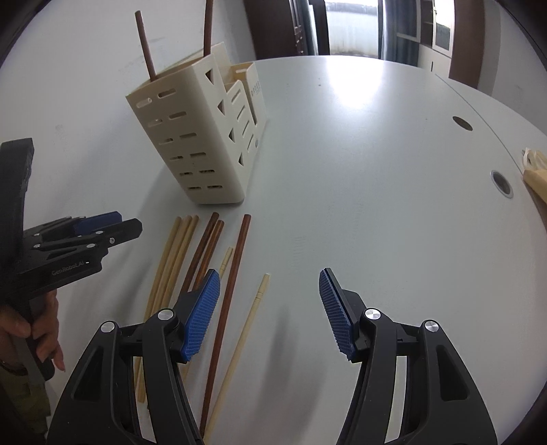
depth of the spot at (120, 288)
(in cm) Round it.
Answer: 20 cm
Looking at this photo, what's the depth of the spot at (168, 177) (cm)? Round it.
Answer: 30 cm
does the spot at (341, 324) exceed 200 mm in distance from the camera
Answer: No
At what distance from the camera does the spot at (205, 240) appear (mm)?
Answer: 216 mm
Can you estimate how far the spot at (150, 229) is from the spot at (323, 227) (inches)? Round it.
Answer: 9 in
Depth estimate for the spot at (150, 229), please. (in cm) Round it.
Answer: 25 cm
